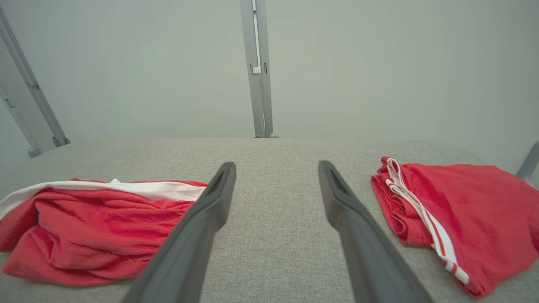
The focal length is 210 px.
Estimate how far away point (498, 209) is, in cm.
22.3
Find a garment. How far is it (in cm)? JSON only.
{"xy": [86, 228], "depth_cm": 20.2}
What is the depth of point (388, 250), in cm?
6.2
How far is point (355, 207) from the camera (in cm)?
7.7
